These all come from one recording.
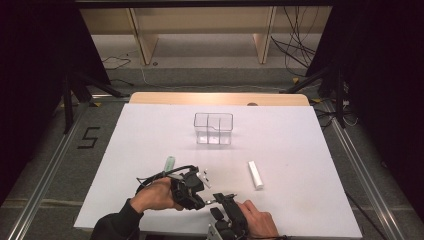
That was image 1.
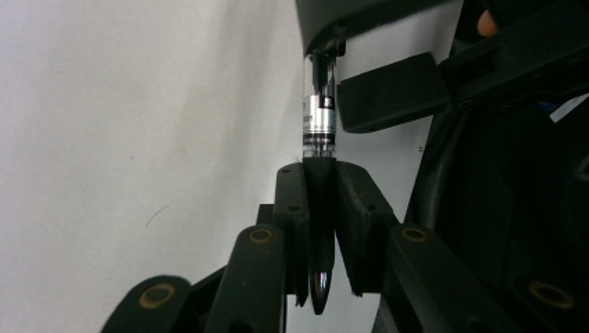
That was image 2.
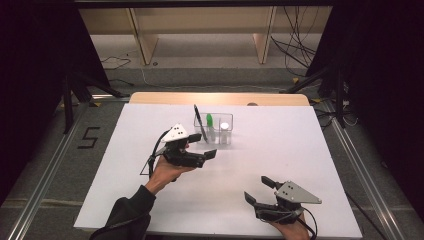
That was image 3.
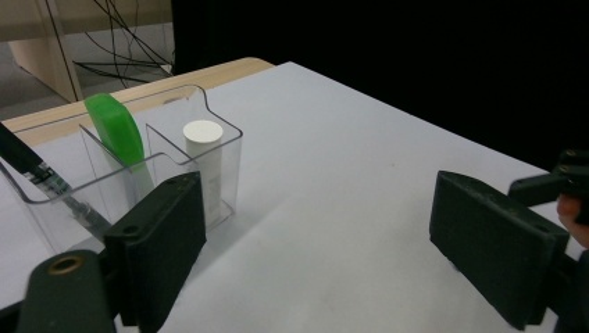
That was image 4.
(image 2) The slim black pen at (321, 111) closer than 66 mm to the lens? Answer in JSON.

{"result": false}

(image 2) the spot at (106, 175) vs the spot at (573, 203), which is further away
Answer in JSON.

{"result": "spot at (573, 203)"}

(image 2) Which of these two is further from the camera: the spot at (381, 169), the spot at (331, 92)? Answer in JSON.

{"result": "spot at (381, 169)"}

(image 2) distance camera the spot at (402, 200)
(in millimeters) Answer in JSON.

{"result_mm": 164}

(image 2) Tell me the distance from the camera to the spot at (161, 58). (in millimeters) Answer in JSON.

{"result_mm": 150}

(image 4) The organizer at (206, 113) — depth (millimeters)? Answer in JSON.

{"result_mm": 239}

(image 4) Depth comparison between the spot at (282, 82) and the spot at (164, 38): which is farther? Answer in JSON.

{"result": "spot at (164, 38)"}

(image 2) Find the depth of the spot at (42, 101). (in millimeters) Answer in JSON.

{"result_mm": 142}

